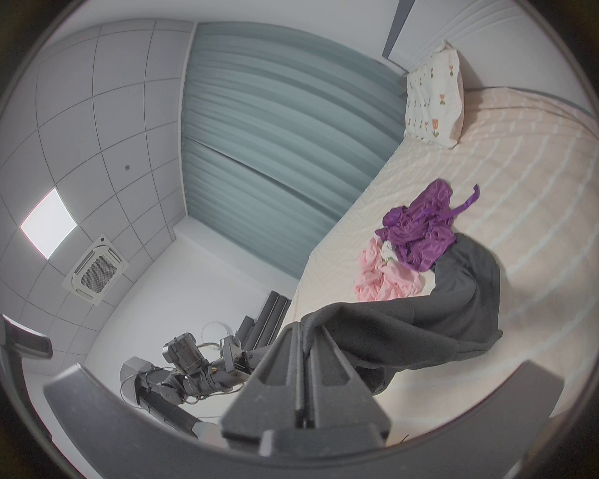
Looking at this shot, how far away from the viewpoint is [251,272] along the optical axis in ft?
9.886

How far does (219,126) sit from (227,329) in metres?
3.194

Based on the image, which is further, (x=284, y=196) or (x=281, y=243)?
(x=281, y=243)

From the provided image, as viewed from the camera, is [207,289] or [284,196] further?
[207,289]

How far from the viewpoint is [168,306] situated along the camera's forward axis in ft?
7.761

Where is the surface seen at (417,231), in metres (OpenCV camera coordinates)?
(0.363, -0.026, 0.427)

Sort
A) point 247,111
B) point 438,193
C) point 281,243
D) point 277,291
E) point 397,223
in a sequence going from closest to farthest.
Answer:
point 438,193 < point 397,223 < point 247,111 < point 281,243 < point 277,291

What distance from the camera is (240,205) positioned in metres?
2.391

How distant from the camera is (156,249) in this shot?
259.4 cm

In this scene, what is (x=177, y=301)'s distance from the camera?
2.486 metres

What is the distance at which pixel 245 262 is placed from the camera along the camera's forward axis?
3069 mm

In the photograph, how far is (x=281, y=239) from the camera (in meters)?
2.606

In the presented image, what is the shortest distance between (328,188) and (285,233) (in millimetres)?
1018

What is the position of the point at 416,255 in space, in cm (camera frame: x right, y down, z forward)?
(34.3, 4.5, 40.7)

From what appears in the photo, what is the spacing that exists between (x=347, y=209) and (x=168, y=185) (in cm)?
282.1

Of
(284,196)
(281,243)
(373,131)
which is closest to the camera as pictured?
(373,131)

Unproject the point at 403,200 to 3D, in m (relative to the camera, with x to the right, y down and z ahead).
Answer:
(0.475, -0.177, 0.641)

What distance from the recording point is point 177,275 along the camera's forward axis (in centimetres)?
272.8

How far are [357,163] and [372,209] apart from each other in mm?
771

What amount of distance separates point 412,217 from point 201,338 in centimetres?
333.5

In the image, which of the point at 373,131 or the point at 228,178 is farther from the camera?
the point at 228,178

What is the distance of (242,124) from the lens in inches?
60.12

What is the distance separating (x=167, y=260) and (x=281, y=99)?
3.481 meters
